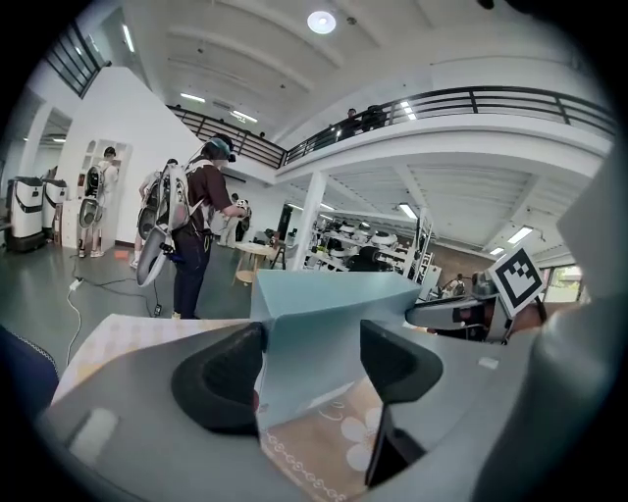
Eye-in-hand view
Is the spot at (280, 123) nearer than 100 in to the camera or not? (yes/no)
No
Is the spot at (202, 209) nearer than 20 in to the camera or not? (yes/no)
No
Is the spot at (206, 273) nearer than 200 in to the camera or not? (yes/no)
Yes
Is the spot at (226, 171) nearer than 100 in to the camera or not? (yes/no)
No
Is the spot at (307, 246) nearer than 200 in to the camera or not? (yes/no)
Yes
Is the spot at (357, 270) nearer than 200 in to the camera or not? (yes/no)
Yes
